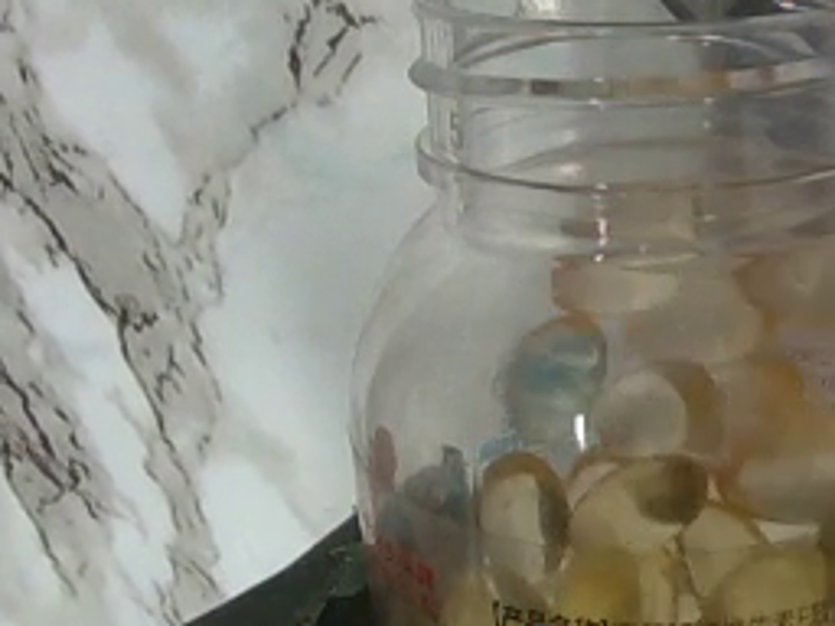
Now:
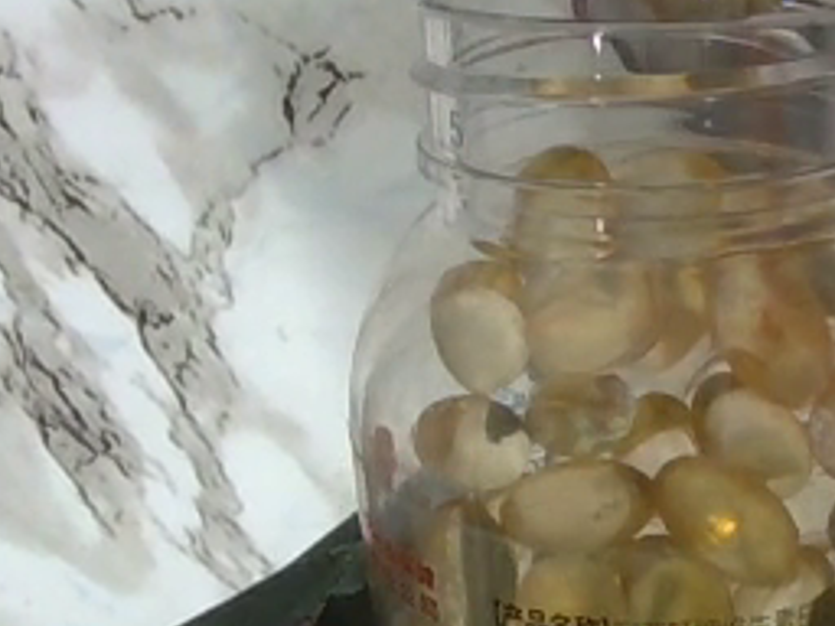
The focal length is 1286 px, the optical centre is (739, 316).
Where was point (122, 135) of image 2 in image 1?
[116, 96]
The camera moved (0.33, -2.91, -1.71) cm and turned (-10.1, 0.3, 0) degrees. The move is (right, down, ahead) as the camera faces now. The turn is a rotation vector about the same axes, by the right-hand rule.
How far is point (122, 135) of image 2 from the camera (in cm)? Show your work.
Match in image 1: (116, 96)
Lens distortion: small
With the camera's turn undone = (116, 96) rotated by (10.1, -0.3, 0) degrees = (78, -148)
Shift in y = -148 - 135 = -283 px
Pixels from centre = -148 - 316 = -464 px
Depth = (focal length * move down - pixels from centre * move ahead) / shift = (1286 * (-2.91) - (-464) * (-1.71)) / (-283) = (-3742.26 - 793.44) / (-283) = -4535.7 / (-283) = 16.0 cm
